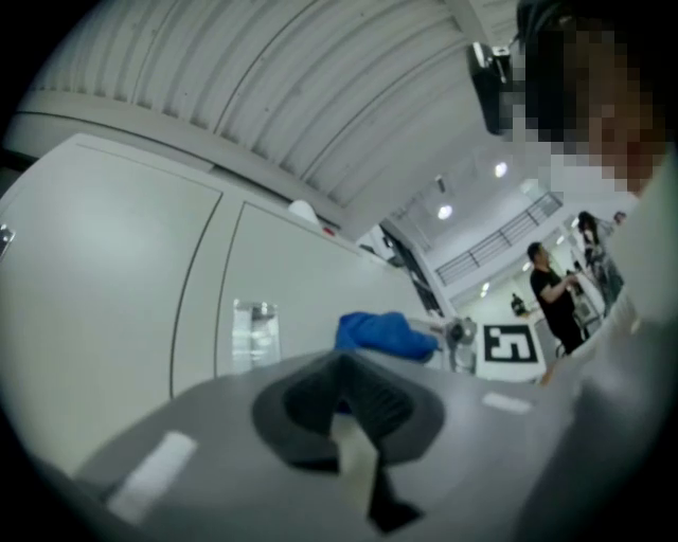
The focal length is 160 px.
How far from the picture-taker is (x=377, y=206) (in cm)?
129.9

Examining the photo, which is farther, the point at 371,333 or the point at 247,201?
the point at 247,201

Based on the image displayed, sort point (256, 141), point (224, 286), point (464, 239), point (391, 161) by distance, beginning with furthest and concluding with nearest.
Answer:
1. point (464, 239)
2. point (391, 161)
3. point (256, 141)
4. point (224, 286)

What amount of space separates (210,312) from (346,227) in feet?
4.871

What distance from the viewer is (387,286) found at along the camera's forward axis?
38.8cm

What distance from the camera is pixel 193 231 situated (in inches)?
5.00

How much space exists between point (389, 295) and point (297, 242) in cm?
24.7

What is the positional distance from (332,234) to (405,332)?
0.775 feet

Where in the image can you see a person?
(551, 291)

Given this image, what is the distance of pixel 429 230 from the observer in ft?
15.182

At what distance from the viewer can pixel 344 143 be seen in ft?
3.345

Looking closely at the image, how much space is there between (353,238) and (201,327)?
1.545 meters

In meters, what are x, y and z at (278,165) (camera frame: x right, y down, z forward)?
(-0.475, -0.810, 1.050)

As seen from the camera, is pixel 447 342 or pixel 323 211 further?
pixel 323 211

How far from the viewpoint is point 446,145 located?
85.1 centimetres

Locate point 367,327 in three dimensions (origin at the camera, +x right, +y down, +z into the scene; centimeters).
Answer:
(3.0, 6.2, 16.8)

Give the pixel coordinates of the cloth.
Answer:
(384, 333)

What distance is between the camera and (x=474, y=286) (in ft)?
13.318

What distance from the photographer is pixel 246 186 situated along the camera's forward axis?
93.1cm
